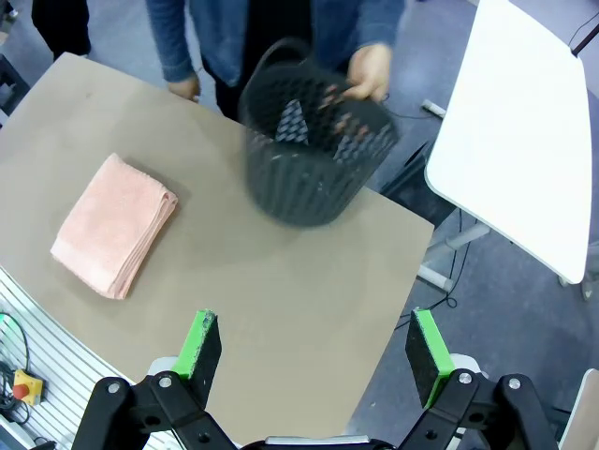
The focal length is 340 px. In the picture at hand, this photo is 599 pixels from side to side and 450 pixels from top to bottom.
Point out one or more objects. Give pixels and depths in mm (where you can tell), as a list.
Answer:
- towel (113, 223): 600 mm
- basket (314, 147)

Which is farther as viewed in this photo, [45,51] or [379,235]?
[45,51]

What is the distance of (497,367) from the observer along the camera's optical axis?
5.045 feet

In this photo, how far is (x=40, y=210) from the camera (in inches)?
25.39

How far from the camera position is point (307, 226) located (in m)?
0.680

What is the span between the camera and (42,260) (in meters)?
0.615

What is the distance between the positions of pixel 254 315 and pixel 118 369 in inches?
12.11

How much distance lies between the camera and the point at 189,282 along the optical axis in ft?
2.106

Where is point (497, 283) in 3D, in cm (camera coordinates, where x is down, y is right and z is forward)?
(29.4, 110.7, 167.0)

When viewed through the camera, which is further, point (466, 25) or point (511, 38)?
point (466, 25)

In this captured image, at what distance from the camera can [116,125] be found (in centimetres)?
72.2

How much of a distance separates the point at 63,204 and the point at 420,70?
222.0 centimetres

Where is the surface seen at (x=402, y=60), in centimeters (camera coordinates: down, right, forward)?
(-117.2, 70.2, 205.2)

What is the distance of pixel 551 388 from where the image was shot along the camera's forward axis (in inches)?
59.85

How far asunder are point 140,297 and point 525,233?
93.8cm

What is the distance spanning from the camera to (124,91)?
75.1 cm

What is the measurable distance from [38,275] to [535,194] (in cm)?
130.1

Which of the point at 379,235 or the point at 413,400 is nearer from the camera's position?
the point at 379,235
